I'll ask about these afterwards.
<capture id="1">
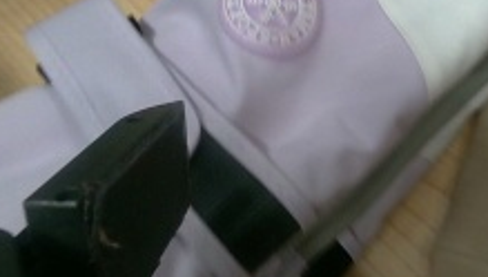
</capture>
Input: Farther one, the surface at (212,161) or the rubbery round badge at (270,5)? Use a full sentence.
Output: Ranking the surface at (212,161) and the rubbery round badge at (270,5) by depth, the farther comes out as the rubbery round badge at (270,5).
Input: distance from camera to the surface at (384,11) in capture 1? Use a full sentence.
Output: The distance between the camera and the surface at (384,11) in capture 1 comes out to 141 mm.
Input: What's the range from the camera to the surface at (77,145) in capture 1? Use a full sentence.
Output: Relative to the camera, the surface at (77,145) in capture 1 sits at a depth of 126 mm.
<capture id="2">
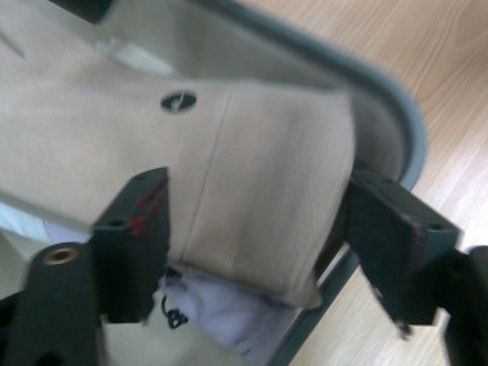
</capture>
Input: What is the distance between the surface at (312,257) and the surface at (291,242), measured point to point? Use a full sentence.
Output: The distance from the surface at (312,257) to the surface at (291,242) is 7 mm.
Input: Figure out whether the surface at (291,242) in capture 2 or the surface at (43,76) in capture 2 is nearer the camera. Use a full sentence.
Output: Of the surface at (43,76) in capture 2 and the surface at (291,242) in capture 2, the camera is closer to the surface at (291,242) in capture 2.
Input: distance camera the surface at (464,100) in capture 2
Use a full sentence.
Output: The distance between the lens and the surface at (464,100) in capture 2 is 233 mm.
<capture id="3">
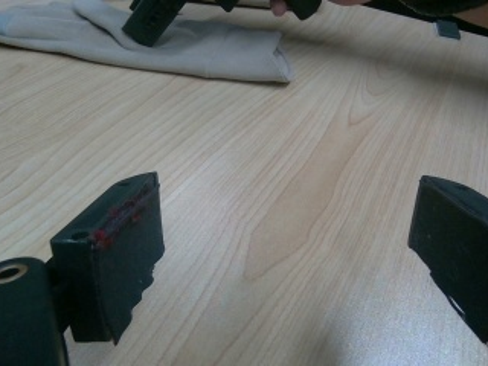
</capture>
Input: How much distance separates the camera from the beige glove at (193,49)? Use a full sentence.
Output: The beige glove at (193,49) lies at roughly 259 mm from the camera.
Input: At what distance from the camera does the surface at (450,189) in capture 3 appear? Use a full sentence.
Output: The distance between the camera and the surface at (450,189) in capture 3 comes out to 83 mm.
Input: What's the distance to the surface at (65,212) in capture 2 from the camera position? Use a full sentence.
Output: The surface at (65,212) in capture 2 has a depth from the camera of 119 mm.
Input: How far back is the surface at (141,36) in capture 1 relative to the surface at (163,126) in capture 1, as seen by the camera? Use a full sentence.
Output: How much farther the surface at (141,36) in capture 1 is than the surface at (163,126) in capture 1 from the camera: 59 mm.
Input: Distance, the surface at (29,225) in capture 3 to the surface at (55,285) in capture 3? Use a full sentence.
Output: Measured in 3D, the distance from the surface at (29,225) in capture 3 to the surface at (55,285) in capture 3 is 98 mm.
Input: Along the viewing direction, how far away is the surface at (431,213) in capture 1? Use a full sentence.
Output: Along the camera's viewing axis, the surface at (431,213) in capture 1 is 168 mm out.
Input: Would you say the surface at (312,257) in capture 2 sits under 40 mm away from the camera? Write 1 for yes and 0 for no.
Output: 0
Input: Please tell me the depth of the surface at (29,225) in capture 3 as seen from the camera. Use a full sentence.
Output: In camera coordinates, the surface at (29,225) in capture 3 has a depth of 146 mm.
